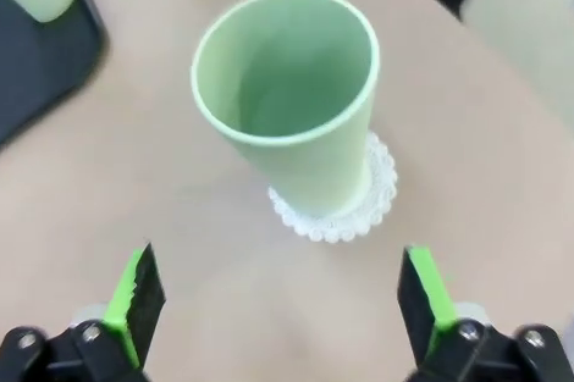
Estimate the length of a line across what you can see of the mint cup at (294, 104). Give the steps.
Physical size ≈ 8.2 cm
Edge pixels: (242, 155), (371, 30)
Size in pixels = √((371 − 242)² + (155 − 30)²) = 180 px
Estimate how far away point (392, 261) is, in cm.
30.1
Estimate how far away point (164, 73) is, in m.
0.414
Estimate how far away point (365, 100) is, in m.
0.180
